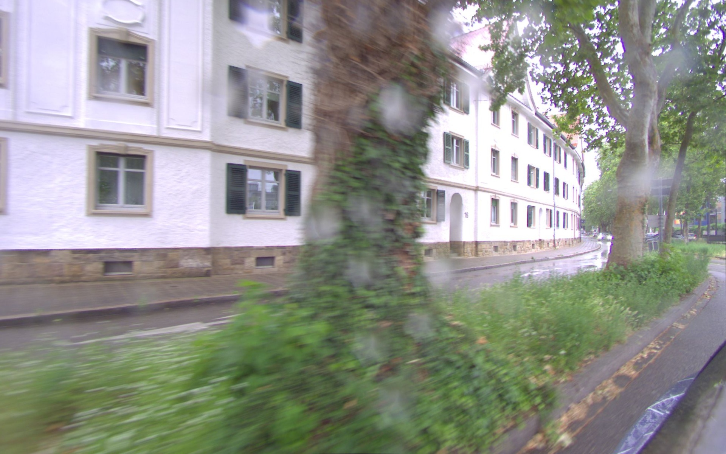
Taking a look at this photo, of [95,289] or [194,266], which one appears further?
[194,266]

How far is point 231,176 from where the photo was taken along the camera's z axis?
11663 millimetres

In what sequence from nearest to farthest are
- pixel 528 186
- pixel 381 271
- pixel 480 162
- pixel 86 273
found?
1. pixel 86 273
2. pixel 381 271
3. pixel 480 162
4. pixel 528 186

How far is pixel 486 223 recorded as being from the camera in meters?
21.9

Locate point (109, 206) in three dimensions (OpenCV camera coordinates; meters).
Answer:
(-6.77, -0.44, 10.24)

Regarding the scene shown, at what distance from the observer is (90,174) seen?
9897 mm

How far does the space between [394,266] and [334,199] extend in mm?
11963

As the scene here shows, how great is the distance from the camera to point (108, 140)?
10071 mm

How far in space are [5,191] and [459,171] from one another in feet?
58.4

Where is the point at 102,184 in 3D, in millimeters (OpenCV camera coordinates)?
(-7027, -1024, 10331)

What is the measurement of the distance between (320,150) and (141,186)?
9.78 metres

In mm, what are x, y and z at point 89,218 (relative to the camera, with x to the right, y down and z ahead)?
(-7095, -102, 9922)

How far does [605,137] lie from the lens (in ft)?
56.7

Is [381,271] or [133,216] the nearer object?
[133,216]

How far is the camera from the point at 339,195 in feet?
9.40

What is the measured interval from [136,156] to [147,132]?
72 centimetres

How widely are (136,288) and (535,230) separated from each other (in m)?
27.3

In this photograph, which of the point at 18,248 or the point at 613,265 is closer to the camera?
the point at 613,265

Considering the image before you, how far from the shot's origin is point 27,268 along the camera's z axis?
9.28m

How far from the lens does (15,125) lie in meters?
9.24

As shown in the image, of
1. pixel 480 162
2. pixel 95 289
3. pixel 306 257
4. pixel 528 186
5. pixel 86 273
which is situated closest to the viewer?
pixel 306 257

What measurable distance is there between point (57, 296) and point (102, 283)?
1.49 m

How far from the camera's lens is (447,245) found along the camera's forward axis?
62.5 feet
